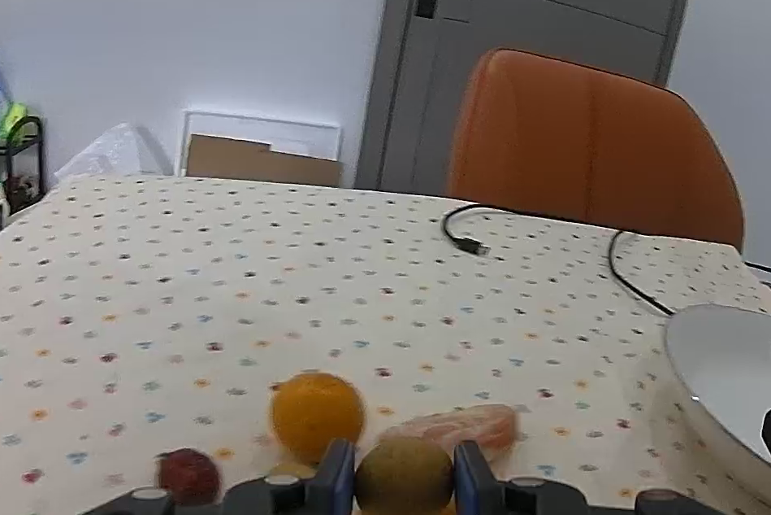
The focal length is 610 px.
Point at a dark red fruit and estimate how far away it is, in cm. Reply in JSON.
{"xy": [190, 474], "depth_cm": 20.4}
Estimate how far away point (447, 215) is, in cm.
52.9
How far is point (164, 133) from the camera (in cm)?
163.6
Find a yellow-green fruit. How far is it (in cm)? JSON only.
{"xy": [402, 478], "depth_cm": 13.6}
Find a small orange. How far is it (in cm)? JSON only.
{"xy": [316, 408], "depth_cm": 23.6}
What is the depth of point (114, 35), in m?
1.473
